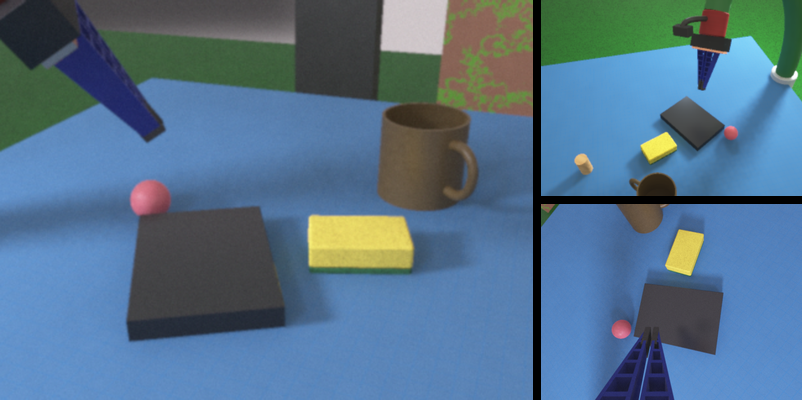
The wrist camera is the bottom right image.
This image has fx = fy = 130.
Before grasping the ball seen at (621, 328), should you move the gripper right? no
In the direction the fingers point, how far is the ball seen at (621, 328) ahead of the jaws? Estimated 9.9 cm.
